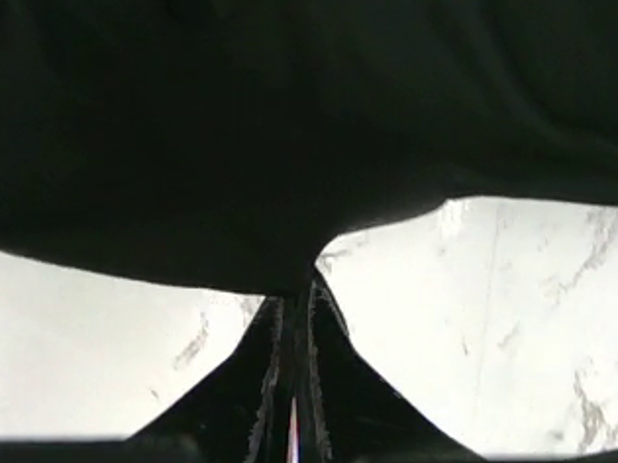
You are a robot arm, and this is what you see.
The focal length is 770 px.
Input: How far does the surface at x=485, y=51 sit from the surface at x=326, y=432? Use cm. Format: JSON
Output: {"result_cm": 23.9}
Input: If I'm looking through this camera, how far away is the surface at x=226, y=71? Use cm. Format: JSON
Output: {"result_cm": 26.3}
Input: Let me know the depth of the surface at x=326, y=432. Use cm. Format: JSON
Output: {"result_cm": 8.3}
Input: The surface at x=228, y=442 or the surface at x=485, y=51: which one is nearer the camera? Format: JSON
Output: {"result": "surface at x=228, y=442"}
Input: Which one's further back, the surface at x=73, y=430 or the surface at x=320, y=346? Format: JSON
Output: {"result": "surface at x=73, y=430"}
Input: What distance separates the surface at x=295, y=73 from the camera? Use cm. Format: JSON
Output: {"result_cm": 27.2}
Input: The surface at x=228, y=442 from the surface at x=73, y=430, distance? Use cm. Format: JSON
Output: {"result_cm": 22.7}
